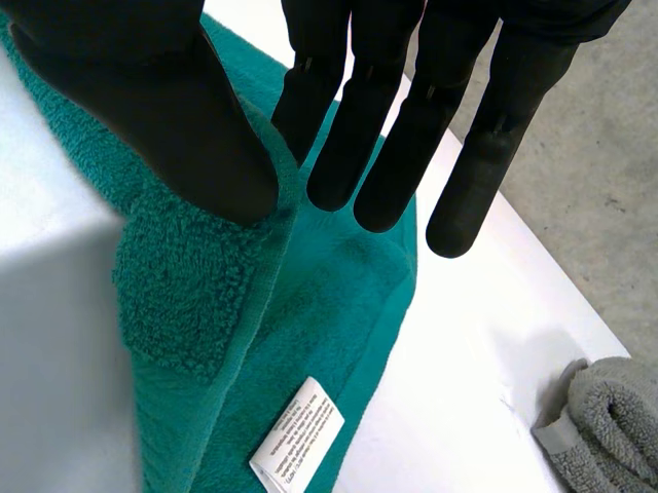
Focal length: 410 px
Q1. What is the range offset of the spot at (x=595, y=238) behind the grey towel near (x=607, y=421)? (Unit: millimetres) Roughly is fine. Just the number.
A1. 305

Q2. Looking at this photo, what's the depth of the white label near (x=299, y=434)? (Unit: millimetres) Roughly is fine. Just the number.
A2. 169

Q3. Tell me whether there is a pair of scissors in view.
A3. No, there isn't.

Q4. what is distance of the spot at (x=74, y=154) to the camera
(Unit: millimetres) Roughly is fine. Just the number.
A4. 164

Q5. Please tell me the depth of the spot at (x=388, y=426) as seen from the camera. (Unit: millimetres) Roughly is fine. Just the number.
A5. 211

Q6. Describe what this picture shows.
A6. A black robotic hand is over a teal towel with a printed white tag on a white surface, with a rolled grey towel at the lower right and a grey floor beyond.

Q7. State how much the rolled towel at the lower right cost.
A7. I can't tell its price from the photo.

